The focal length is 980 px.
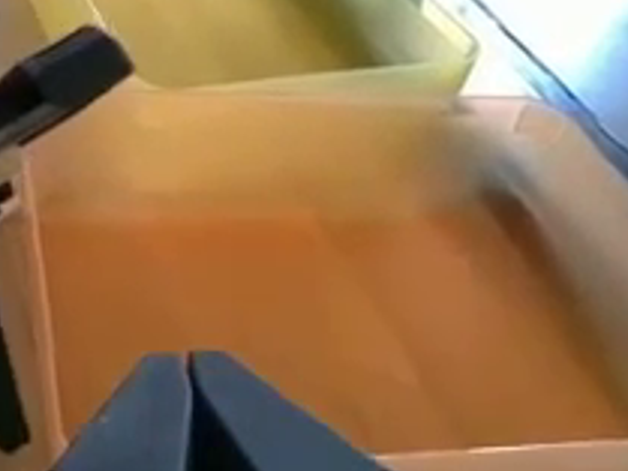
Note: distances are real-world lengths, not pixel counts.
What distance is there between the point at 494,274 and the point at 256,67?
180 mm

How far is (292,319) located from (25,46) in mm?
223

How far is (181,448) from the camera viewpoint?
0.079 m

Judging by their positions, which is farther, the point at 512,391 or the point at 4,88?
the point at 512,391

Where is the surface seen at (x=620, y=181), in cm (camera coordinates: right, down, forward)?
(13.0, -2.4, 46.5)

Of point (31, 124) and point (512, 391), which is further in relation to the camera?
point (512, 391)

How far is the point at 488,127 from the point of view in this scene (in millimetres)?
508

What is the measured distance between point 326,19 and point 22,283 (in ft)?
0.951

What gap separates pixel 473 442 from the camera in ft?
1.315

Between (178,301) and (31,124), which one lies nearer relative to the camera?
(31,124)

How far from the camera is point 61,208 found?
1.367 ft

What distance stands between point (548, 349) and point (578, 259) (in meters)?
0.051

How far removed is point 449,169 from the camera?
20.36 inches

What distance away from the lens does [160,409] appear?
8.7 centimetres

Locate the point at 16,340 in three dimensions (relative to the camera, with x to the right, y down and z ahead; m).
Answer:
(-0.117, 0.042, 0.371)

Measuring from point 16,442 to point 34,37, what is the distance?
30.7cm

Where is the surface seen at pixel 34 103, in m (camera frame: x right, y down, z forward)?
(-0.082, -0.039, 0.277)

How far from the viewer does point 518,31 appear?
8.335 feet

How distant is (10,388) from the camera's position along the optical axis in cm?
27.8

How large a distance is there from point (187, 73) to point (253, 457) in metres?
0.478

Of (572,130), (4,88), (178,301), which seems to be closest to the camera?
(4,88)

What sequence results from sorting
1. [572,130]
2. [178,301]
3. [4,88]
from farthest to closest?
[572,130] > [178,301] > [4,88]

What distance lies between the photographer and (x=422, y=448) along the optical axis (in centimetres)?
39.3
